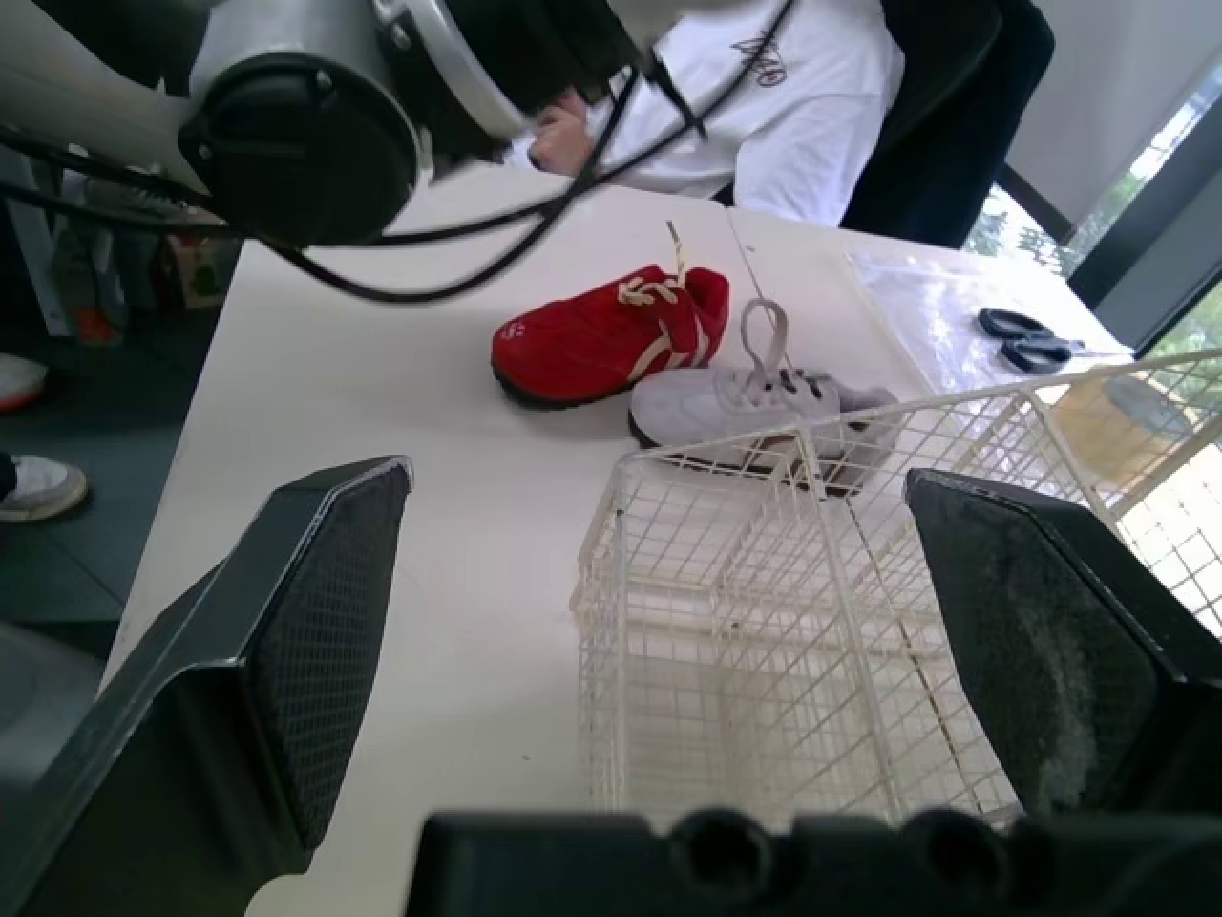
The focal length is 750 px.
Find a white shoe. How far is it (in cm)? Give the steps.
Pixel: (52, 488)
Edges: (43, 459), (43, 518)
Span in pixels = 518 − 459 = 59 px
Real span ≈ 8.0 cm
Distance from the camera = focal length × real span / span in pixels = 750 × 8.0 / 59 = 101.7 cm
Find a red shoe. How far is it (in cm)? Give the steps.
Pixel: (583, 348)
Edges: (598, 287), (630, 387)
Span in pixels = √((630 − 598)² + (387 − 287)²) = 105 px
Real span ≈ 6.2 cm
Distance from the camera = focal length × real span / span in pixels = 750 × 6.2 / 105 = 44.3 cm
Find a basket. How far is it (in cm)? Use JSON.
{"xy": [770, 677], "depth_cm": 33.7}
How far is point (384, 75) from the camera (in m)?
0.217
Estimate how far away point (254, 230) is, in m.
0.240
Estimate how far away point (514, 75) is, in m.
0.227
